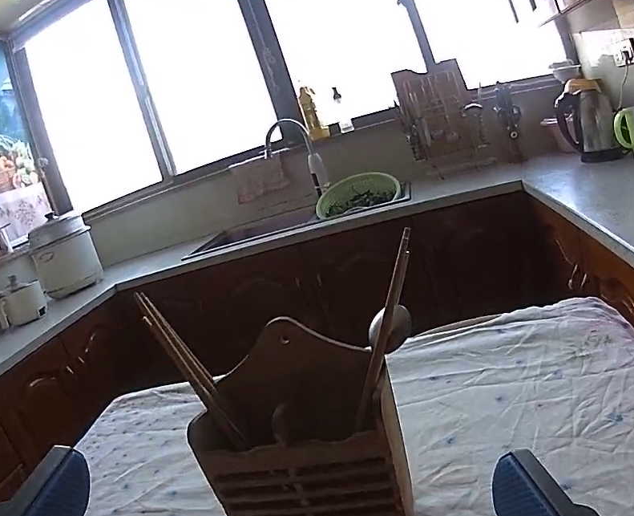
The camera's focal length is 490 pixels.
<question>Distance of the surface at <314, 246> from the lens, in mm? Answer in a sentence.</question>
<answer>In camera coordinates, the surface at <314, 246> has a depth of 1554mm.</answer>
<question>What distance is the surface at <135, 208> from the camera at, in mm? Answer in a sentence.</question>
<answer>The distance between the lens and the surface at <135, 208> is 2267mm.</answer>
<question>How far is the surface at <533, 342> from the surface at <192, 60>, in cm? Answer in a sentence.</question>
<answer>Between the surface at <533, 342> and the surface at <192, 60>, the distance is 214.7cm.</answer>
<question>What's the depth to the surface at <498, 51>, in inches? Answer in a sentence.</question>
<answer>From the viewpoint of this photo, the surface at <498, 51> is 76.6in away.</answer>
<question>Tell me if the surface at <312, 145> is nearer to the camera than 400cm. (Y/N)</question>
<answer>Y</answer>
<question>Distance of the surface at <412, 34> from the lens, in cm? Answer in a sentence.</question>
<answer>The estimated depth of the surface at <412, 34> from the camera is 201.3cm.</answer>
